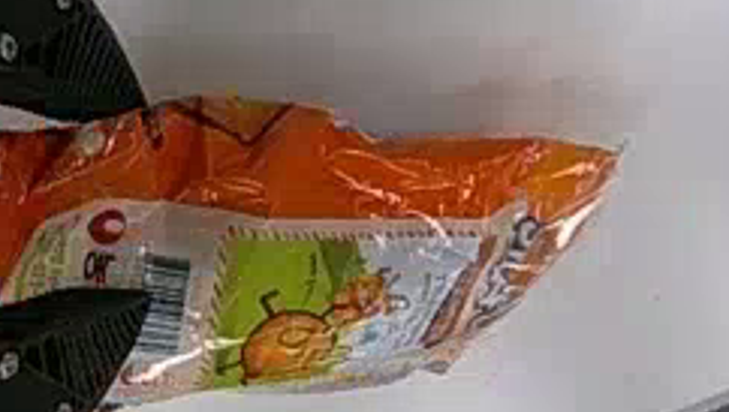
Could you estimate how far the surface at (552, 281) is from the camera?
358 millimetres
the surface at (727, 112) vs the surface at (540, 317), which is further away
The surface at (540, 317)
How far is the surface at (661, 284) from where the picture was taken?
379 millimetres
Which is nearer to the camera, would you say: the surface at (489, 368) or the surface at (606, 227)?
The surface at (606, 227)
